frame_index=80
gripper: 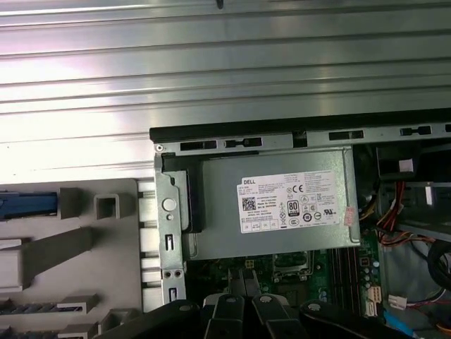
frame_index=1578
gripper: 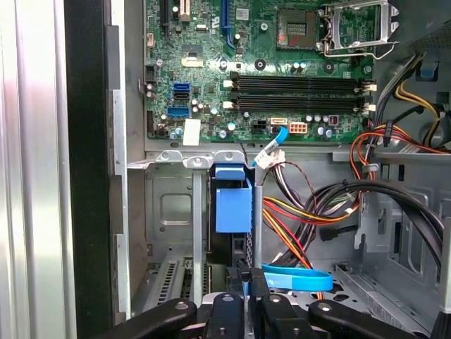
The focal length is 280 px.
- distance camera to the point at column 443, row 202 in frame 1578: 21.3 cm
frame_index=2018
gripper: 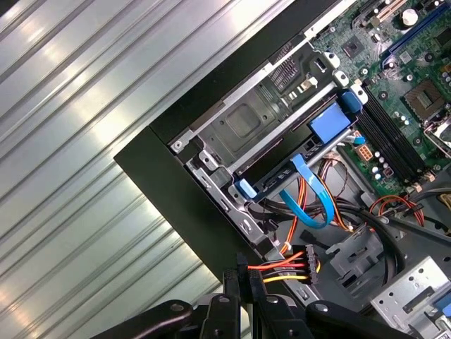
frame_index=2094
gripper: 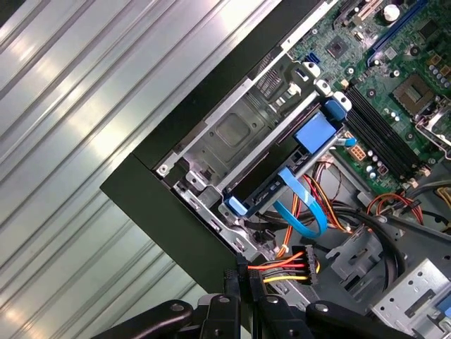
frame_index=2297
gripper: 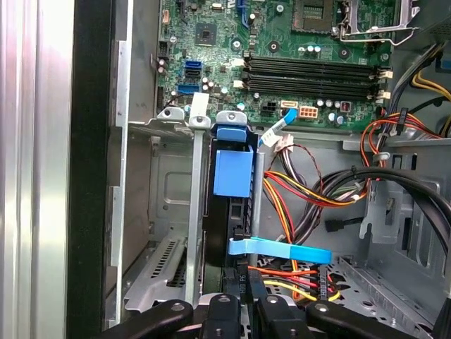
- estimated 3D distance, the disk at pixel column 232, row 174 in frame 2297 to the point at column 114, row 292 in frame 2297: 9.4 cm
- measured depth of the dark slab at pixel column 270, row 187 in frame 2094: 22.2 cm
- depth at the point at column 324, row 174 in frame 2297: 31.4 cm
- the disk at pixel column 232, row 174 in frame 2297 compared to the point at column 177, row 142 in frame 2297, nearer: the disk at pixel column 232, row 174 in frame 2297
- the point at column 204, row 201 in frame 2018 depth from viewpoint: 20.4 cm
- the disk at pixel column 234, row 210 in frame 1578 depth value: 16.4 cm
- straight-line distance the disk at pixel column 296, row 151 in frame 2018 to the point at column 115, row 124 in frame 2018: 25.8 cm
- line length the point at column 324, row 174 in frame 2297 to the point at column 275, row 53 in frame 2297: 14.2 cm
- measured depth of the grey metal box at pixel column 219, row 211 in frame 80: 21.5 cm
